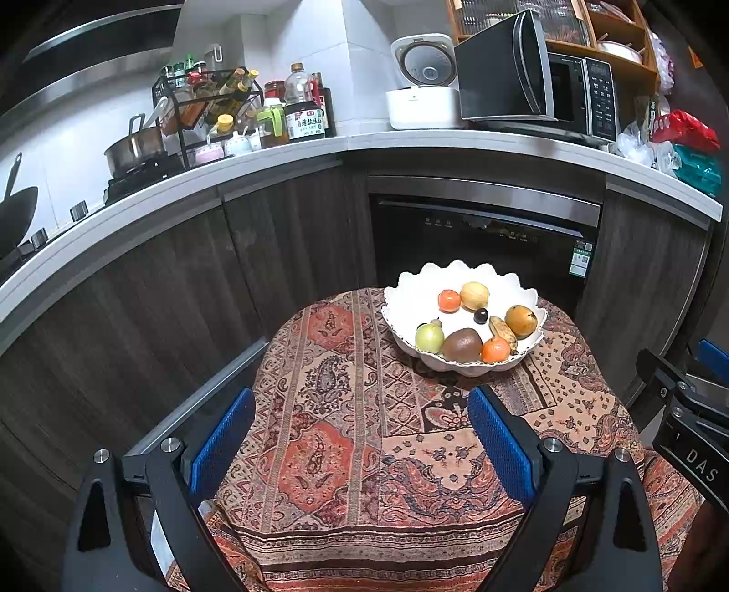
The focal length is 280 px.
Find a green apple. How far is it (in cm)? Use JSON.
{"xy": [428, 337], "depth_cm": 42.5}
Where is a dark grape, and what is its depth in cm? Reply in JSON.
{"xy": [480, 314], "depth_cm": 48.5}
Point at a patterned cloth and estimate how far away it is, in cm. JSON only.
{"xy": [342, 437], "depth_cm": 34.5}
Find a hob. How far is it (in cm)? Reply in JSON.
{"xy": [144, 179], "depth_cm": 44.3}
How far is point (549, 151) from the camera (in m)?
0.39
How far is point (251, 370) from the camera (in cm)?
60.3
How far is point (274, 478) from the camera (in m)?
0.30
